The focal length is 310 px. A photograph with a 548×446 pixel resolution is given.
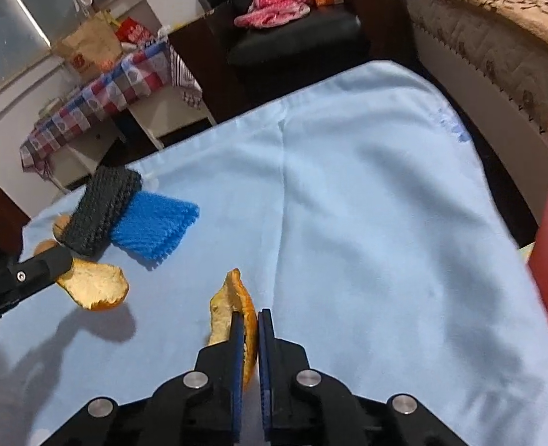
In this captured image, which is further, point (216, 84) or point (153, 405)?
point (216, 84)

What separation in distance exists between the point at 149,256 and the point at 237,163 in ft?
0.33

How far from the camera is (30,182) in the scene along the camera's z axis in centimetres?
152.6

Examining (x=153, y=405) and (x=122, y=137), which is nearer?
(x=153, y=405)

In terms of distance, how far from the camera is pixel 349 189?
18.9 centimetres

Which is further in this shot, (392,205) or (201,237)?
(201,237)

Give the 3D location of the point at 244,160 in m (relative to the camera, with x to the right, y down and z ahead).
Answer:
(-0.023, -0.051, 0.245)

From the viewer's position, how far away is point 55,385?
0.17 metres

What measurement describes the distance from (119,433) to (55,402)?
0.18 meters

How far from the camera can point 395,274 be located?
5.62 inches

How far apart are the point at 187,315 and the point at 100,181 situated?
0.635ft

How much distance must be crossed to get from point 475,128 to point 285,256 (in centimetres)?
92.5

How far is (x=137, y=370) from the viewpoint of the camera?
15.8 cm

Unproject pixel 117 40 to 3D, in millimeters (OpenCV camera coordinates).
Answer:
(-914, -1129, 1441)

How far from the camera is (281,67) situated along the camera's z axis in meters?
1.10

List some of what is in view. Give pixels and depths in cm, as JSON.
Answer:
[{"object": "cloth", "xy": [354, 229], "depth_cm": 17.0}]

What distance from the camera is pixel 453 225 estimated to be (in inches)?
5.48

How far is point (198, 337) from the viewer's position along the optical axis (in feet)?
0.53
